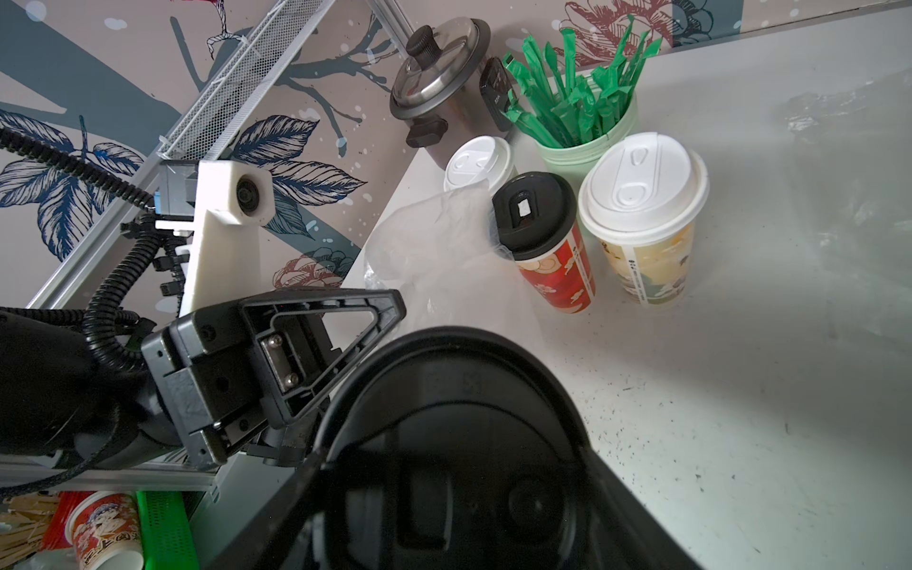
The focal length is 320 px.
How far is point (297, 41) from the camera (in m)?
0.58
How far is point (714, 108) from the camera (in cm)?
43.3
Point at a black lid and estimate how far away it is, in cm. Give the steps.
Location: (536, 200)
Endpoints: (497, 226), (575, 200)
Span in pixels = sqrt((575 - 497)**2 + (226 - 200)**2) = 82 px
True span ~ 7.2 cm
Depth = focal length * true span / span in pixels = 320 * 7.2 / 82 = 28.1 cm
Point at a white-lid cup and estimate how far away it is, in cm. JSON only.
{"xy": [479, 165], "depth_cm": 36.0}
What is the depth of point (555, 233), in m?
0.28
